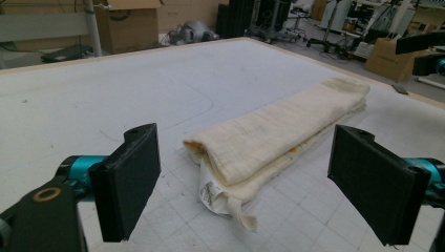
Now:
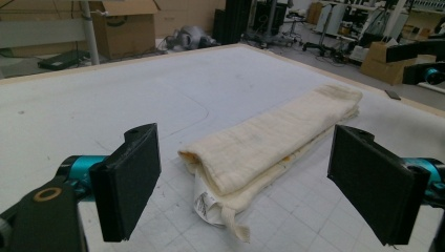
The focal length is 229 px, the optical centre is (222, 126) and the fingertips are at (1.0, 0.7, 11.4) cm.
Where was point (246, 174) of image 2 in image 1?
[252, 165]
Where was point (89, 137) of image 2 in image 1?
[93, 126]
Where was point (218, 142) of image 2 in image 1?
[224, 132]
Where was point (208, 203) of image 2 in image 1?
[214, 192]
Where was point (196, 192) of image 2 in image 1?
[202, 182]
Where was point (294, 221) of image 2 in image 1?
[301, 212]
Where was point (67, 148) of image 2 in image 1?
[71, 137]
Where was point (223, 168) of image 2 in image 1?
[228, 158]
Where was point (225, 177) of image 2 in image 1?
[231, 166]
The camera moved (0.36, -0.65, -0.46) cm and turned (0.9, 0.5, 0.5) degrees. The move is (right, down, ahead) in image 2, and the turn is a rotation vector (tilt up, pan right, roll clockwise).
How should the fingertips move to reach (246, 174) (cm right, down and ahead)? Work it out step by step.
Match in image 1: (252, 165)
Lens distortion: small
Corrected for the turn = (252, 165) rotated by (-0.9, -0.5, -0.5) degrees = (250, 168)
Shift in y = 168 - 174 = -6 px, too small to triangulate
Depth by eye ~ 20.5 cm
Right of the camera = (x - centre x) * depth / focal length = (246 - 222) * 20.5 / 229 = 2.1 cm
Down from the camera = (y - centre y) * depth / focal length = (174 - 126) * 20.5 / 229 = 4.3 cm
Offset = (right, down, depth) - fingertips = (2.1, 4.3, 20.5) - (1.0, 0.7, 11.4) = (1.1, 3.6, 9.1) cm
Between the fingers? no
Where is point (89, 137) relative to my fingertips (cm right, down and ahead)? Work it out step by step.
Match in image 1: (93, 126)
Lens distortion: small
Corrected for the turn = (93, 126) rotated by (-0.9, -0.5, -0.5) degrees = (90, 131)
Shift in y = 131 - 137 = -6 px, too small to triangulate
Depth by eye ~ 24.5 cm
Right of the camera ~ -14.4 cm
Down from the camera ~ 1.2 cm
Offset = (right, down, depth) - fingertips = (-14.4, 1.2, 24.5) - (1.0, 0.7, 11.4) = (-15.4, 0.5, 13.1) cm
Between the fingers? no
